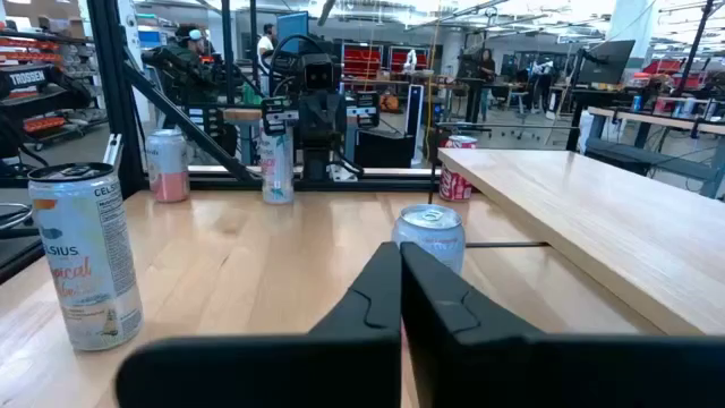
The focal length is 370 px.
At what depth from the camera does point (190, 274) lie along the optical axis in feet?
1.446

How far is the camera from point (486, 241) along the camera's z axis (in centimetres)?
56.5

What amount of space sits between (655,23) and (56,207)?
3.214 m

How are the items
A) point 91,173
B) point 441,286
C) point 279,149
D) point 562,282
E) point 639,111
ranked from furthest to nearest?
point 639,111, point 279,149, point 562,282, point 91,173, point 441,286

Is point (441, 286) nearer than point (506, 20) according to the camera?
Yes

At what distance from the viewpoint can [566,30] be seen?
3.079 meters

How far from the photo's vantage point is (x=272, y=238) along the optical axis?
54.5 centimetres

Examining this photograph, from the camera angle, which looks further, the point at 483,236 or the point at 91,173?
the point at 483,236

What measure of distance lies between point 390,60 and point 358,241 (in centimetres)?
309.9

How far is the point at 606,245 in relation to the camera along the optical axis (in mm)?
228

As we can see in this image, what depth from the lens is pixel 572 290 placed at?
1.463 feet

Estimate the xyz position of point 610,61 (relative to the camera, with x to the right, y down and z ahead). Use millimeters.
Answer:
(1483, -853, 2172)

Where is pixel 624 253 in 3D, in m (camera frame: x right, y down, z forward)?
(0.157, 0.029, 0.217)

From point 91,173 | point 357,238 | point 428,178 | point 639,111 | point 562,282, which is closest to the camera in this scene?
point 91,173

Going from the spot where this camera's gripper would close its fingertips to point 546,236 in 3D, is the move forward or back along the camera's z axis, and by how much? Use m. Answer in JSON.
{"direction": "forward", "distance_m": 0.146}

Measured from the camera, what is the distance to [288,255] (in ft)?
1.633

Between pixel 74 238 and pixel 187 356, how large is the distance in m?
0.315

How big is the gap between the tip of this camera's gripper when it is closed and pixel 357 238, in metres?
0.451

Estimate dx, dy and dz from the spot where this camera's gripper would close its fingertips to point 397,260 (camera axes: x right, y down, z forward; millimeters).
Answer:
(-1, -5, -16)

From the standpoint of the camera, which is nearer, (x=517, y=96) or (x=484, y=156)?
(x=484, y=156)

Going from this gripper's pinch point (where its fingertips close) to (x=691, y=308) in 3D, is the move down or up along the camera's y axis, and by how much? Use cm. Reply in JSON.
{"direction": "down", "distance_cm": 2.9}

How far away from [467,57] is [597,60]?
119.3 centimetres

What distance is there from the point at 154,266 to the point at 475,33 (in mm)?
3453

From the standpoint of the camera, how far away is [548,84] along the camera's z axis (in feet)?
10.116

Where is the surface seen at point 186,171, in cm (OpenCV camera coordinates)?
(-32.1, -6.1, 67.5)

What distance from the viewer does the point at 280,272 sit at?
0.456 metres

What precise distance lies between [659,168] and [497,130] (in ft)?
4.089
